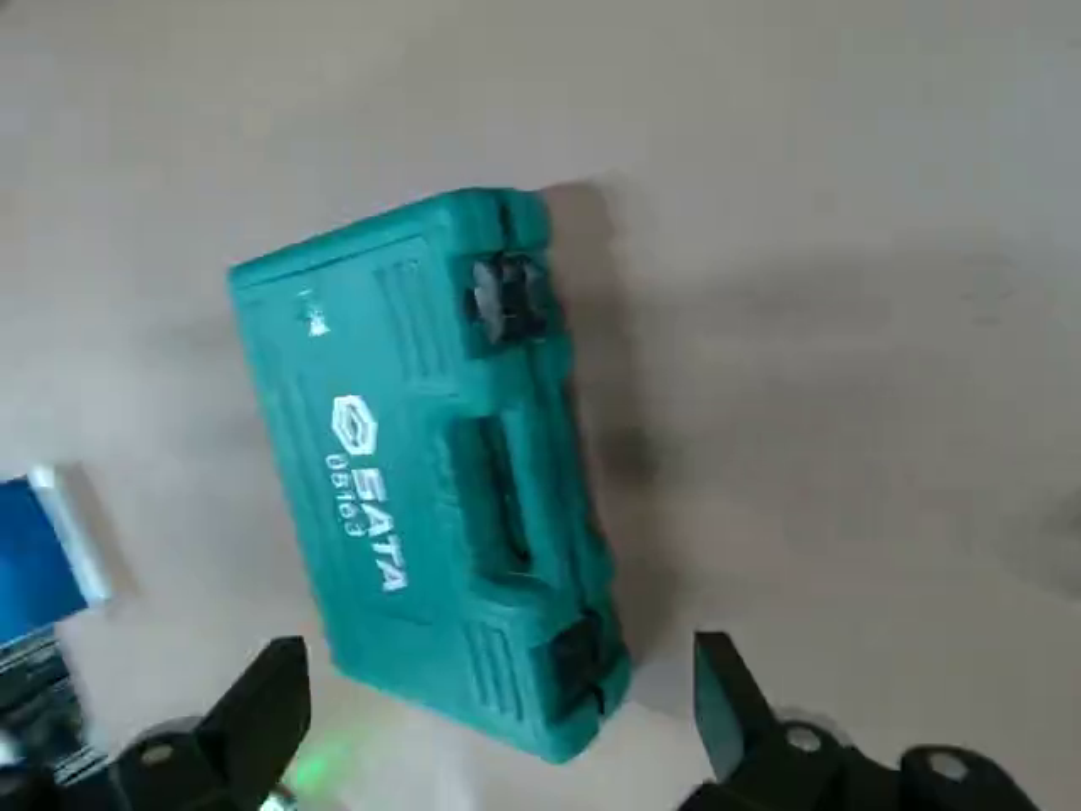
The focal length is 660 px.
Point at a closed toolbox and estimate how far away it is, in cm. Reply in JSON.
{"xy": [389, 457], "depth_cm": 42.0}
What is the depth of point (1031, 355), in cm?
28.2
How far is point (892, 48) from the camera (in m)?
0.280
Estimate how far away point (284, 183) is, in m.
0.526
